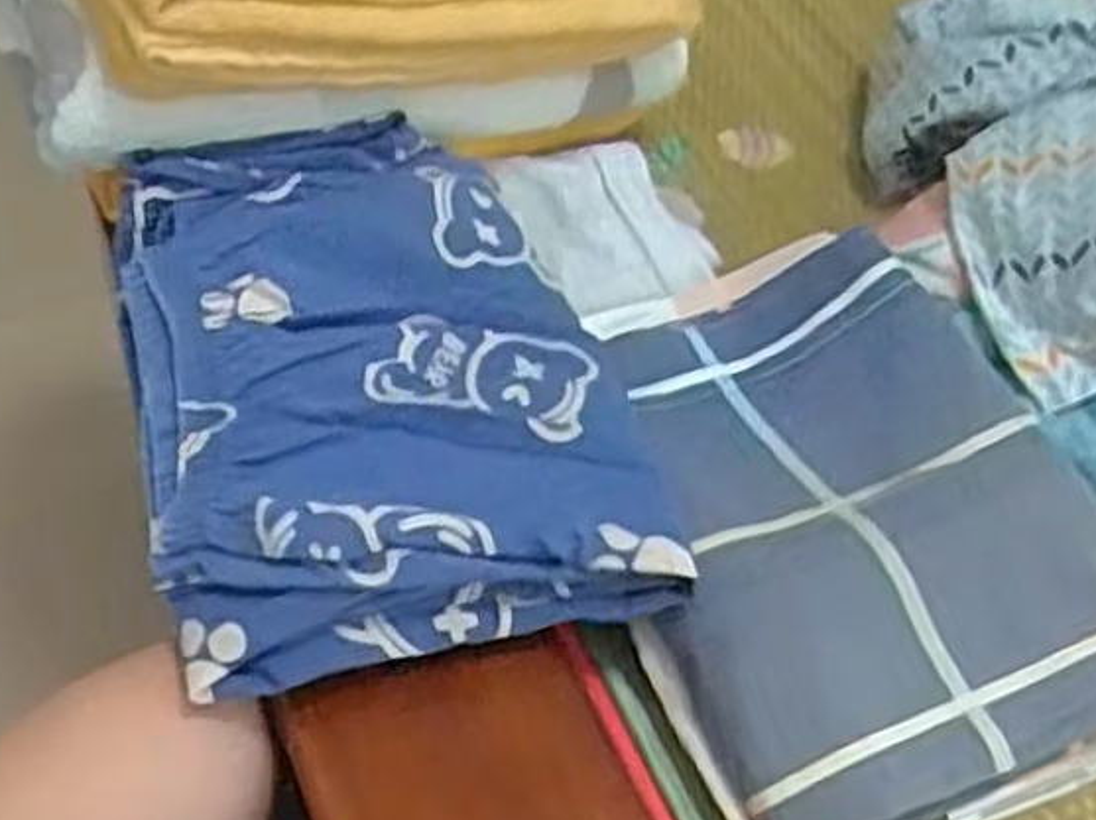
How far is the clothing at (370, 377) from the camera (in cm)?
59.1
